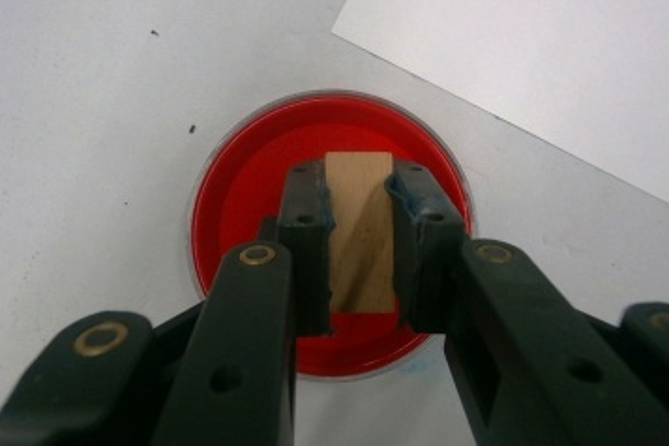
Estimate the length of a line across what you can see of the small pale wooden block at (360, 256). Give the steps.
Physical size ≈ 4.1 cm
Endpoints: (359, 152), (361, 313)
Apparent size = √((361 - 359)² + (313 - 152)²) = 161 px
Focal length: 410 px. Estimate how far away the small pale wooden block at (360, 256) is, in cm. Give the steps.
Depth = focal length · physical size / apparent size = 410 · 4.1 / 161 = 10.4 cm
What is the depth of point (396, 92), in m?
0.12
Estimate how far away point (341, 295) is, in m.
0.10
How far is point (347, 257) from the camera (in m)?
0.10
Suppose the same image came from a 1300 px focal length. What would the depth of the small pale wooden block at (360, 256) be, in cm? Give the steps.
Depth = focal length · physical size / apparent size = 1300 · 4.1 / 161 = 33.1 cm
